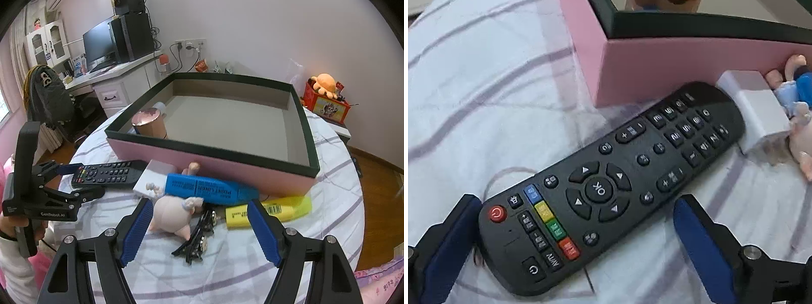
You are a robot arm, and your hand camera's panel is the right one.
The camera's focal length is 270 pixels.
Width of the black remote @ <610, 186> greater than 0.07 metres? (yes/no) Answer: No.
